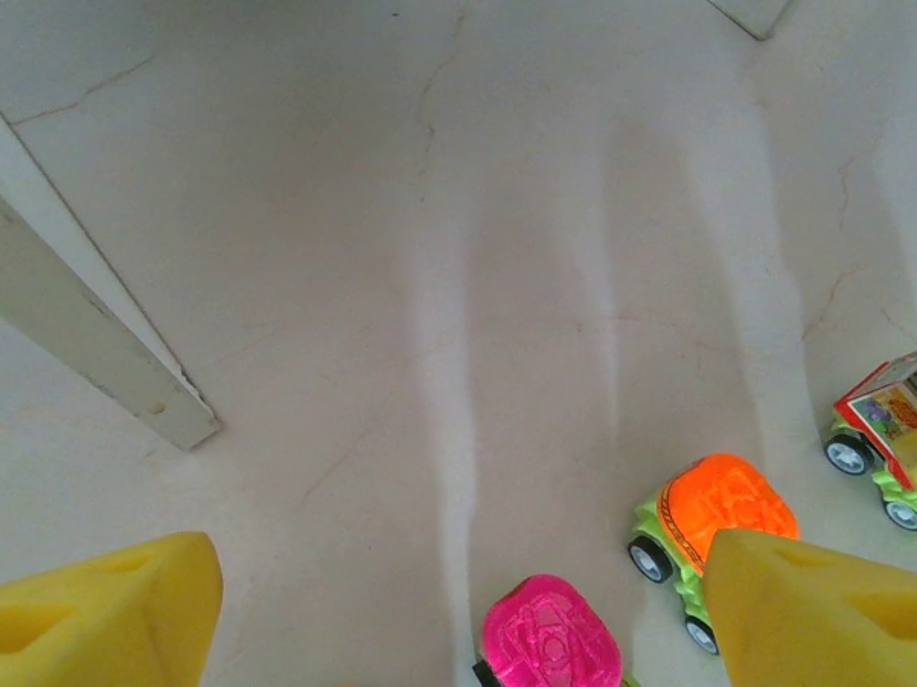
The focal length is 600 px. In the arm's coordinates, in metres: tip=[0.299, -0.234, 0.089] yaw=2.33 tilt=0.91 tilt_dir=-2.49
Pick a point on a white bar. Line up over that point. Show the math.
White bar: pixel (70, 311)
Spot straight below the gripper: (426, 589)
Error right in the image ≈ -0.065 m
Error up in the image ≈ 0.037 m
Image right, in the arm's axes = (cos(yaw), sin(yaw)) = (cos(2.33), sin(2.33)) = (-0.688, 0.725)
Image up, in the arm's axes = (-sin(yaw), cos(yaw)) = (-0.725, -0.688)
Move = error right · image right + error up · image up = -0.065 · (-0.688, 0.725) + 0.037 · (-0.725, -0.688) = (0.018, -0.073) m
Target = tip + move = (0.299, -0.234) + (0.018, -0.073) = (0.317, -0.307) m
Length of the move = √(0.018² + (-0.073)²) = 0.075 m
Already lined up (within 0.02 m)? 0.075 ≥ 0.02, so no
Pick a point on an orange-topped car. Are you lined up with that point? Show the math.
Orange-topped car: pixel (725, 514)
Spot straight below the gripper: (426, 589)
Error right in the image ≈ 0.067 m
Error up in the image ≈ 0.014 m
Image right, in the arm's axes = (cos(yaw), sin(yaw)) = (cos(2.33), sin(2.33)) = (-0.688, 0.725)
Image up, in the arm's axes = (-sin(yaw), cos(yaw)) = (-0.725, -0.688)
Move = error right · image right + error up · image up = 0.067 · (-0.688, 0.725) + 0.014 · (-0.725, -0.688) = (-0.056, 0.039) m
Target = tip + move = (0.299, -0.234) + (-0.056, 0.039) = (0.243, -0.195) m
Length of the move = √((-0.056)² + 0.039²) = 0.068 m
Lined up (within 0.02 m)? 0.068 ≥ 0.02, so no
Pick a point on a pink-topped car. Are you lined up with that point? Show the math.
Pink-topped car: pixel (550, 645)
Spot straight below the gripper: (426, 589)
Error right in the image ≈ 0.024 m
Error up in the image ≈ -0.013 m
Image right, in the arm's axes = (cos(yaw), sin(yaw)) = (cos(2.33), sin(2.33)) = (-0.688, 0.725)
Image up, in the arm's axes = (-sin(yaw), cos(yaw)) = (-0.725, -0.688)
Move = error right · image right + error up · image up = 0.024 · (-0.688, 0.725) + (-0.013) · (-0.725, -0.688) = (-0.007, 0.026) m
Target = tip + move = (0.299, -0.234) + (-0.007, 0.026) = (0.292, -0.208) m
Length of the move = √((-0.007)² + 0.026²) = 0.027 m
Lined up (within 0.02 m)? 0.027 ≥ 0.02, so no
